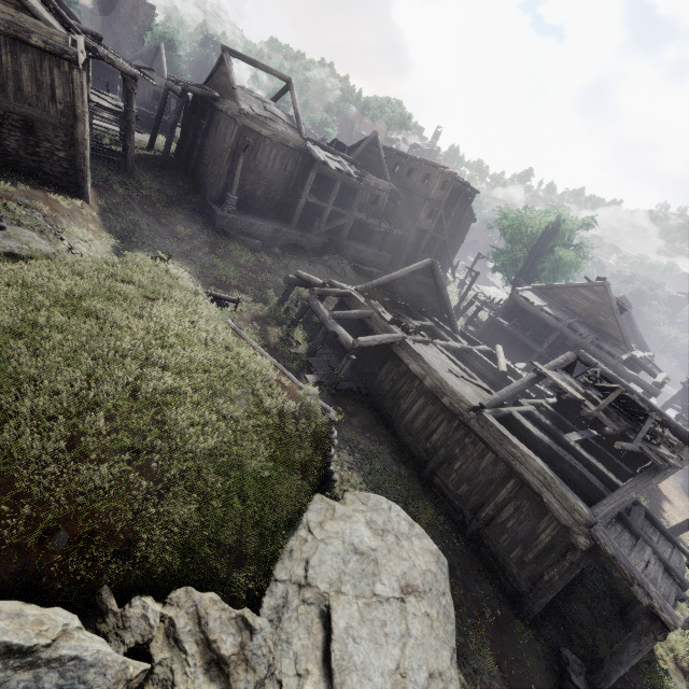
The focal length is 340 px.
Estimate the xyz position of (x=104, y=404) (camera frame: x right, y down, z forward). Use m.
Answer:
(-4.42, 1.10, 6.36)

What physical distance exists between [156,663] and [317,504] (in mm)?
5323

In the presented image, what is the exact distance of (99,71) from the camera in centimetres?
3256

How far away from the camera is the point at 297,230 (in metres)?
26.6

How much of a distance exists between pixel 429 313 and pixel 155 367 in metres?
18.0

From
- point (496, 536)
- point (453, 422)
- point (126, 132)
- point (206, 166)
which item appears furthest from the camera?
point (206, 166)

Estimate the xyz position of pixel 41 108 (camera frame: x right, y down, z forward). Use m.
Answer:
(-11.99, -9.35, 13.63)

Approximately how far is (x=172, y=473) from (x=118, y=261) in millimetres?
7098

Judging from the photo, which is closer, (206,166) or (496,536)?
(496,536)

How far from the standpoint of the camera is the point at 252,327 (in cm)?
1681

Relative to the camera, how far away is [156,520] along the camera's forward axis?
19.4 ft

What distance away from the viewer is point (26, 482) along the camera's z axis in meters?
5.31

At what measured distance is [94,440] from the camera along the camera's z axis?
6008mm

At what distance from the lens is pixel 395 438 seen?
14906 millimetres

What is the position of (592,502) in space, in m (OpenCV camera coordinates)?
(8.41, 5.35, 11.68)

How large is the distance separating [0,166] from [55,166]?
1763 millimetres

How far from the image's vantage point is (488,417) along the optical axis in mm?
12383

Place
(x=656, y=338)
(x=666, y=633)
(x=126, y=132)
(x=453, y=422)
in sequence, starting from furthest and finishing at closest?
(x=656, y=338)
(x=126, y=132)
(x=453, y=422)
(x=666, y=633)

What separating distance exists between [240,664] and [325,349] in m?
13.8

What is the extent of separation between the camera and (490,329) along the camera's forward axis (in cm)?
3114

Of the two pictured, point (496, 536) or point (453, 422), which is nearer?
point (496, 536)

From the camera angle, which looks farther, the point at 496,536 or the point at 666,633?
the point at 496,536

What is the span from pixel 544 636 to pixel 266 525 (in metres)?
9.43
